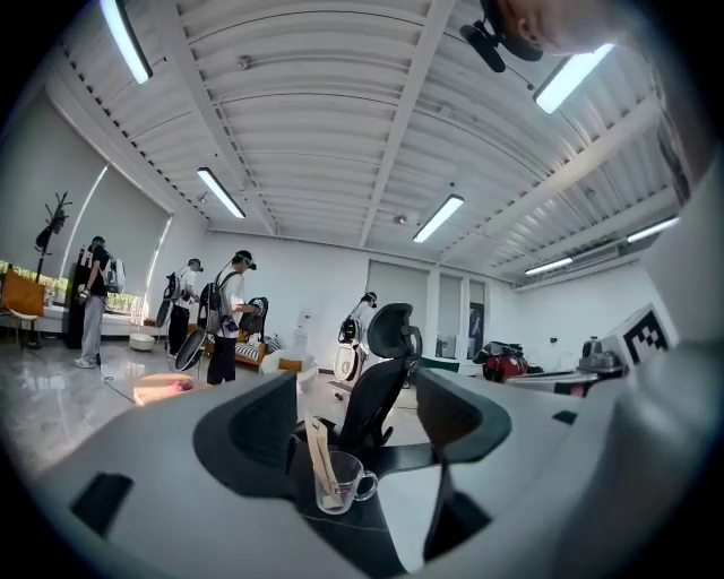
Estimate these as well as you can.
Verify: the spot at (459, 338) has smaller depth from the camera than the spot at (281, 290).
no
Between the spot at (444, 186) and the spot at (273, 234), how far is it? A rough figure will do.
about 3.2 m
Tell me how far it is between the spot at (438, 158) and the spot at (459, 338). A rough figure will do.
about 3.9 m
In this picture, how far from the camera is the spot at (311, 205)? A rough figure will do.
about 2.6 m
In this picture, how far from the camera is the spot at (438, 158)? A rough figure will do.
about 1.5 m
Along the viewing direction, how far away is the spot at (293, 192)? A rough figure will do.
about 2.3 m
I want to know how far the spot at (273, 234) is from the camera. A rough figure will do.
about 3.3 m
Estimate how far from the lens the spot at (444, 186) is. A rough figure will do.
about 1.9 m
